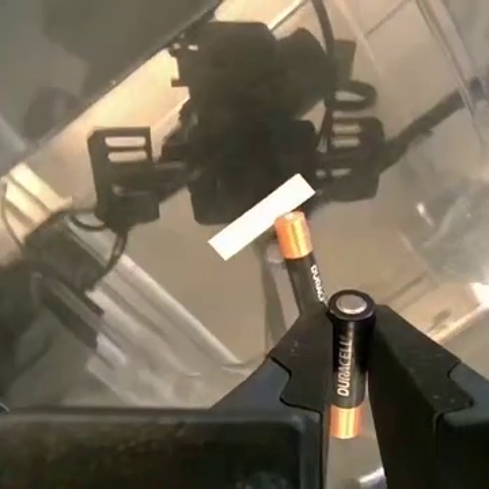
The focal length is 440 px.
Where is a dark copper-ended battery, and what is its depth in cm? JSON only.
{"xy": [347, 356], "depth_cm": 9.2}
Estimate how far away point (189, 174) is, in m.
0.142
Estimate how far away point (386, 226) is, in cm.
16.0
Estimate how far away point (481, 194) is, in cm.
16.2
